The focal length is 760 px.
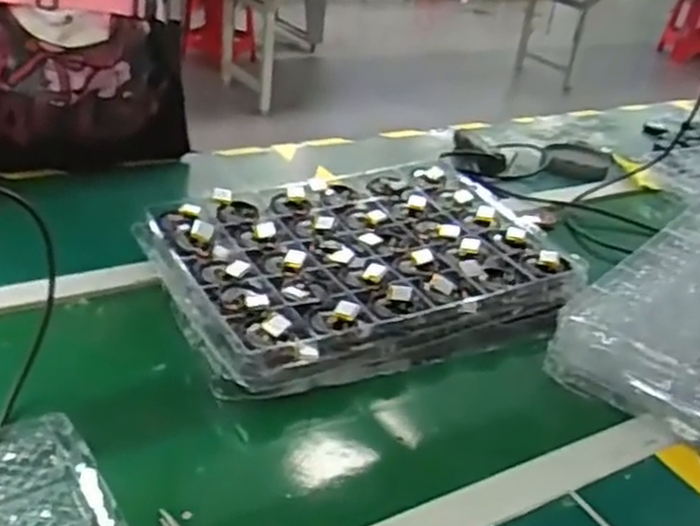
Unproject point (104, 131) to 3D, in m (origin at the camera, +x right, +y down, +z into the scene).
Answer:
(-0.340, -0.182, 1.059)

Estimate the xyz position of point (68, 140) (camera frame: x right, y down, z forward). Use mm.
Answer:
(-385, -167, 1046)

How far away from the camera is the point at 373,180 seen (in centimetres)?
100.2

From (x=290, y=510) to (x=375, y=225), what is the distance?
0.41 m

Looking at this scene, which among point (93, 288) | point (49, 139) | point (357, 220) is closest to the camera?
point (93, 288)

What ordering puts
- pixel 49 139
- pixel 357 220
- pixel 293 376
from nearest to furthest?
pixel 293 376
pixel 357 220
pixel 49 139

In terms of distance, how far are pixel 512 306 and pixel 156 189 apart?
563 mm

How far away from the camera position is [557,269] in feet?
2.90

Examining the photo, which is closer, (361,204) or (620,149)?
(361,204)

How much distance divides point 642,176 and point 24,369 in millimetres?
1015

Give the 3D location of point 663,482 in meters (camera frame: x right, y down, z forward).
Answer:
(0.270, 0.189, 0.647)

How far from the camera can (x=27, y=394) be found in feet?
2.28

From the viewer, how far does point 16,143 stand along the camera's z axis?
3.349 feet

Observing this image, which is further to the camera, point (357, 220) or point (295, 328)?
point (357, 220)

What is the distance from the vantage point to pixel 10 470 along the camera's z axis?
58.0cm

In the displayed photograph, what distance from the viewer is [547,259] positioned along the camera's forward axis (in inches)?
34.81

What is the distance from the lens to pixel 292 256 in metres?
0.83

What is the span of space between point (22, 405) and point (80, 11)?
53.4cm

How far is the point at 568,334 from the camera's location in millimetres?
748

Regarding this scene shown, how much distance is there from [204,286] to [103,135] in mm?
416

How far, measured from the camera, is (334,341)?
0.72m

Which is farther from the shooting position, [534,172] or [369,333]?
[534,172]

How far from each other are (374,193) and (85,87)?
0.41m
